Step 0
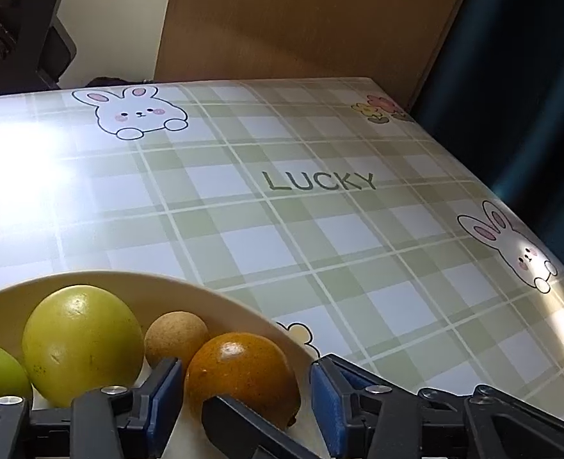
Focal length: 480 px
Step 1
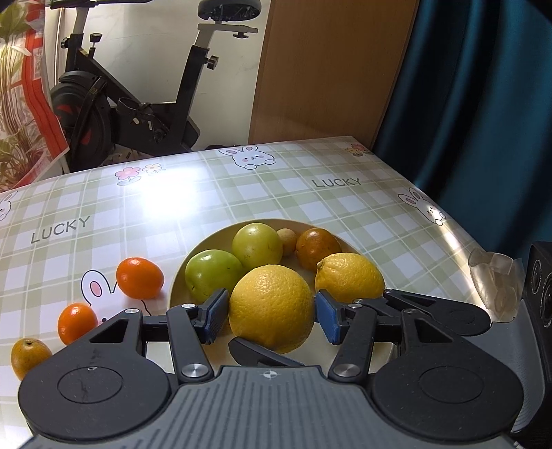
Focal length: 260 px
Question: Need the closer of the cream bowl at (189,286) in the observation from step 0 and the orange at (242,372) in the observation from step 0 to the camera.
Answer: The orange.

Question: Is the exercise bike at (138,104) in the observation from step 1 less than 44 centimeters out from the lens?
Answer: Nope.

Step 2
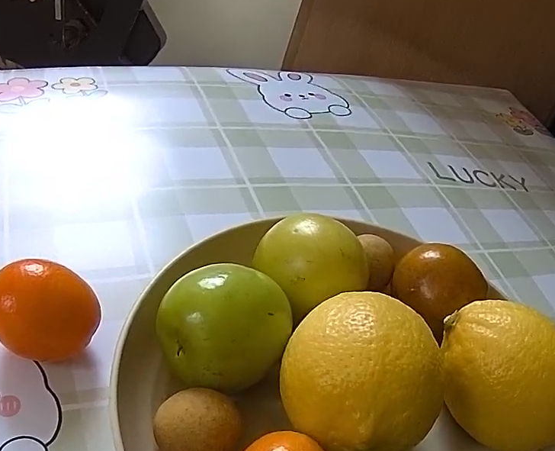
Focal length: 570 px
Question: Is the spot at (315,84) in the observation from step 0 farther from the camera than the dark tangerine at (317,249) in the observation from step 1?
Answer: Yep.

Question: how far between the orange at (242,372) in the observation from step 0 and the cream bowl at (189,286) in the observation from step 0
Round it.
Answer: Around 5 centimeters.

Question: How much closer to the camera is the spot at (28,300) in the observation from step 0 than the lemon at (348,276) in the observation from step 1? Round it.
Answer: 3 centimeters.

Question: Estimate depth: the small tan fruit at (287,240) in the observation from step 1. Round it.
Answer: Around 25 centimeters.

